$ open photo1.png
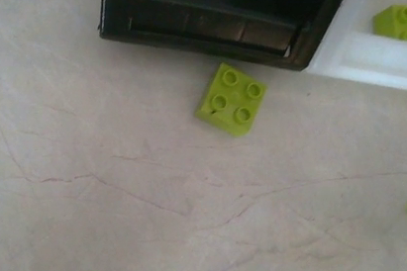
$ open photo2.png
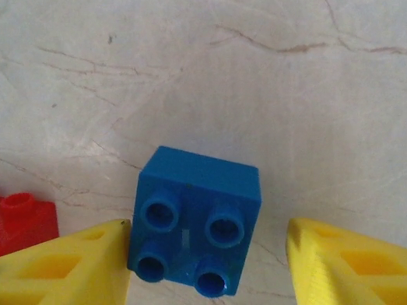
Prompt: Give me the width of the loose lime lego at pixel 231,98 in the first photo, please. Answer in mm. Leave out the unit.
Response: 33

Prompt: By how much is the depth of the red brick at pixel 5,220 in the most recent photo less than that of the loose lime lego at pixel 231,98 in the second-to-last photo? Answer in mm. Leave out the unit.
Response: 135

